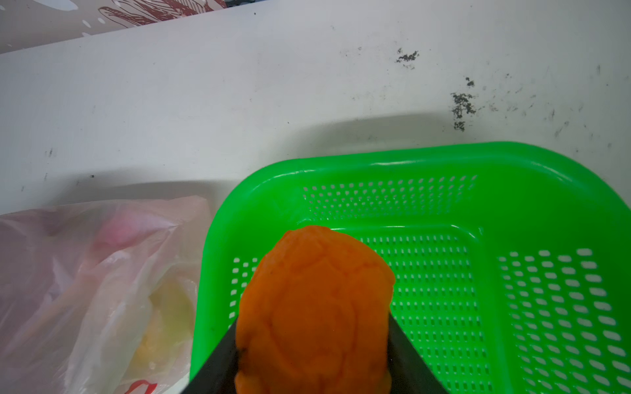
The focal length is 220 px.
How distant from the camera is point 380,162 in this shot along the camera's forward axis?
156mm

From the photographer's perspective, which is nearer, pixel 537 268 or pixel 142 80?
pixel 537 268

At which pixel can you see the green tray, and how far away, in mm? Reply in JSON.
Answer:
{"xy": [410, 160], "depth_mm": 154}

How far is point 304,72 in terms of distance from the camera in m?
0.31

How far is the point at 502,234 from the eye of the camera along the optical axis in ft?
0.62

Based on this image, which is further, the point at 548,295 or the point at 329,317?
the point at 548,295

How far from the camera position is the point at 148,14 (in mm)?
385

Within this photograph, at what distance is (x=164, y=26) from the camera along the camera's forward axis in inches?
14.75

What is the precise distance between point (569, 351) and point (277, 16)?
464mm

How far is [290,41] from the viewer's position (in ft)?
1.06

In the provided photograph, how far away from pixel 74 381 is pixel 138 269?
2.45 inches

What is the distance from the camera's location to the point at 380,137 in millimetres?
266

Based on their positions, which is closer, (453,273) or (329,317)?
(329,317)

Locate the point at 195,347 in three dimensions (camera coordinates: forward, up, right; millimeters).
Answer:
(142, -93, -76)

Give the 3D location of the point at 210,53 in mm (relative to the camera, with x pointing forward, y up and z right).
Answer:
(344, 204, -162)

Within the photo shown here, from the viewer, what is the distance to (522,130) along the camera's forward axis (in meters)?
0.24

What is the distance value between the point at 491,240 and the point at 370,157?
0.15 metres

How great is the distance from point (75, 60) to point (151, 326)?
1.575 feet
